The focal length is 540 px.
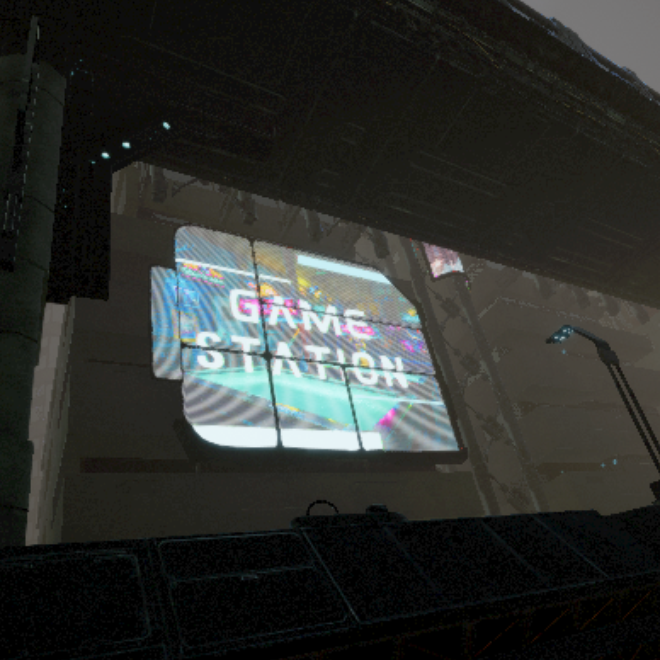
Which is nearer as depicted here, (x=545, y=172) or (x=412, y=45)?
(x=412, y=45)

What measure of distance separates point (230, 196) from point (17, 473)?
16762 millimetres

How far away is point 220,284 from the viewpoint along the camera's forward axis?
1750 centimetres

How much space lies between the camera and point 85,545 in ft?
10.00

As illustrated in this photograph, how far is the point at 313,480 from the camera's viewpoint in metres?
15.0

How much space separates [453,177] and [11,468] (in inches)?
446

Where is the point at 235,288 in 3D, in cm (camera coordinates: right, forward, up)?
(-289, 1770, 122)

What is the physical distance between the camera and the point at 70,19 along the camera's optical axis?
9.67 m

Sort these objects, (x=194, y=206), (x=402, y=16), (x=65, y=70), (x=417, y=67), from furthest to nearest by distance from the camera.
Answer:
(x=194, y=206) > (x=417, y=67) > (x=402, y=16) > (x=65, y=70)

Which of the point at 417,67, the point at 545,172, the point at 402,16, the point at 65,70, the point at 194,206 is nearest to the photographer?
the point at 65,70

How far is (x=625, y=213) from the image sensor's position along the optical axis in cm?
1535

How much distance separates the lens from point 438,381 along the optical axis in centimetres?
1930

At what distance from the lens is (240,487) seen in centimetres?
1395

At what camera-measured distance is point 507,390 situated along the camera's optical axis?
2347 centimetres

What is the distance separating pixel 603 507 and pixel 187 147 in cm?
1881

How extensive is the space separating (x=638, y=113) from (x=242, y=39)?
9.85 m

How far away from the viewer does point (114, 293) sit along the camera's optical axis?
15969 mm

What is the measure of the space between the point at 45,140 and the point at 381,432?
12002mm

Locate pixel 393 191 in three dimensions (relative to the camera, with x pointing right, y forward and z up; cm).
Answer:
(158, 1343, 328)

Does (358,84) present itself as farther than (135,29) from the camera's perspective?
Yes

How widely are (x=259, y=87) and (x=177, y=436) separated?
27.1 feet

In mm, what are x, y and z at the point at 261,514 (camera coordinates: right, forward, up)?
(-1737, 13723, -4744)
